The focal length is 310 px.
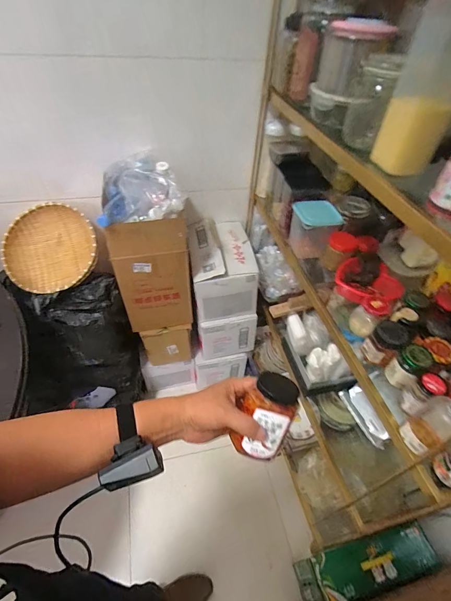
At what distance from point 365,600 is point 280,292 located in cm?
98.5

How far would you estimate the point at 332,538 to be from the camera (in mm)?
1070

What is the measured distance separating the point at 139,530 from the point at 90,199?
1.262 meters

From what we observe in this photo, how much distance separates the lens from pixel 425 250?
851 millimetres

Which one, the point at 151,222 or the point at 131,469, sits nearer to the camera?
the point at 131,469

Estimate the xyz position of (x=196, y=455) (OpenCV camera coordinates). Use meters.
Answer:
(-0.128, 0.674, 1.361)

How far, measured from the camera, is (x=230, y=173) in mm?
1277

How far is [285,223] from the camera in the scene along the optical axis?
3.411 feet

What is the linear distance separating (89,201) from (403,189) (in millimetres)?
1064

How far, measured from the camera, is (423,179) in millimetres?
640

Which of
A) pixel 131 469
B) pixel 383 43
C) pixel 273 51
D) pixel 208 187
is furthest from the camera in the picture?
pixel 208 187

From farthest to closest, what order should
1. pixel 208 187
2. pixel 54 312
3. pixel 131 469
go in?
pixel 208 187
pixel 54 312
pixel 131 469

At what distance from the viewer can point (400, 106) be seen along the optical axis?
0.559m

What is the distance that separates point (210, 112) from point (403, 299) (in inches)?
37.48

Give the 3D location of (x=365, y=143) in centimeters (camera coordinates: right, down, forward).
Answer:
(30.9, -34.7, 69.2)

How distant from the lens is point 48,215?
3.881 ft

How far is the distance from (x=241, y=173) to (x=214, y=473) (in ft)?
3.974

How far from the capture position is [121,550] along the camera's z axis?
44.50 inches

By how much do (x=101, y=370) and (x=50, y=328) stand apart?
0.837ft

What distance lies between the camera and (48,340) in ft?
3.571

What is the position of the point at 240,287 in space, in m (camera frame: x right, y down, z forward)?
(0.059, -0.049, 1.198)

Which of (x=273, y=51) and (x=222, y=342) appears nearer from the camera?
(x=273, y=51)

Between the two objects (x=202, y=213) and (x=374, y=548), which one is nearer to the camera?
(x=374, y=548)
